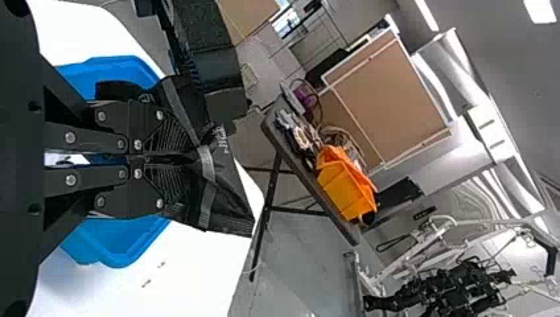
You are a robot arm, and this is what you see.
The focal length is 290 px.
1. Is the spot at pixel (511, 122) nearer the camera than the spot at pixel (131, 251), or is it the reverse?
The spot at pixel (131, 251) is closest.
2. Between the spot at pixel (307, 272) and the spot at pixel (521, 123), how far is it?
Somewhere around 11 ft.
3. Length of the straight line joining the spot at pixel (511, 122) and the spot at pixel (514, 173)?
They're about 3 ft apart.
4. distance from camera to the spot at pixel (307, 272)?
Roughly 8 ft.
